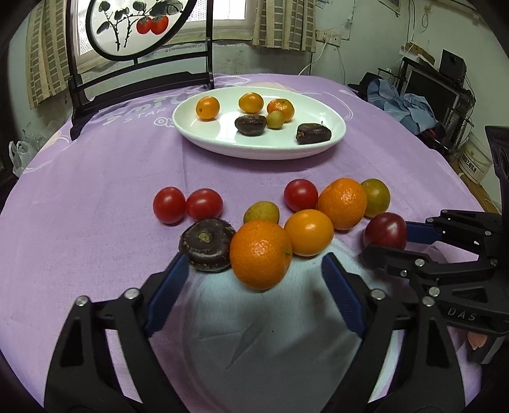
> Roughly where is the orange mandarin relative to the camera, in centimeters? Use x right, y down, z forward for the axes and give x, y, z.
[0.3, 2.9, 10.4]
